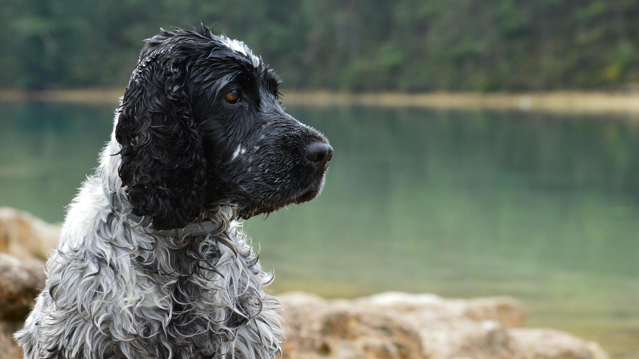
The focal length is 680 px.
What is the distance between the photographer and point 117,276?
298cm

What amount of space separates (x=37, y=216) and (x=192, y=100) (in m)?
16.4

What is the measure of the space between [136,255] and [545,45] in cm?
6854

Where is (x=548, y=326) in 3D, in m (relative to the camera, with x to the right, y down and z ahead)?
(3.52, 2.26, 10.39)

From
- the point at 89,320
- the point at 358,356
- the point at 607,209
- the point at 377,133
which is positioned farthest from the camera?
the point at 377,133

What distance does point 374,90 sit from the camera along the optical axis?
2928 inches

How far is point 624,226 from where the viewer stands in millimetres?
17688

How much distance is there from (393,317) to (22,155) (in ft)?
95.2

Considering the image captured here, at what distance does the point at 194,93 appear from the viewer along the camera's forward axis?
10.4 ft

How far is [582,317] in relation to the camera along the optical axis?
1079cm

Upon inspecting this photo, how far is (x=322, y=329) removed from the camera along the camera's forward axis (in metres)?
5.07

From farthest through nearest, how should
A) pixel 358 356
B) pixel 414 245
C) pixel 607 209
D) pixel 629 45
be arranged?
1. pixel 629 45
2. pixel 607 209
3. pixel 414 245
4. pixel 358 356

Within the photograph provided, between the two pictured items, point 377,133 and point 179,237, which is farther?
point 377,133

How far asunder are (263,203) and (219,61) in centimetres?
70

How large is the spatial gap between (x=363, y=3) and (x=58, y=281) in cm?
8001

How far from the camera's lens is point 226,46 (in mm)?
3256

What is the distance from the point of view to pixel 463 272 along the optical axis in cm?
1355

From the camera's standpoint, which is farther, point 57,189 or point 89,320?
point 57,189

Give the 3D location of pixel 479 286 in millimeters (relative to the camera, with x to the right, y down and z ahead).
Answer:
(2967, 1983, 12586)

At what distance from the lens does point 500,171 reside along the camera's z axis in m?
27.1

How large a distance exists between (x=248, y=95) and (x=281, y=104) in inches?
13.3

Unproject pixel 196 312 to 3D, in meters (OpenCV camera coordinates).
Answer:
(-0.56, 0.60, 3.06)

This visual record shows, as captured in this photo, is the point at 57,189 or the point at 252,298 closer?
the point at 252,298
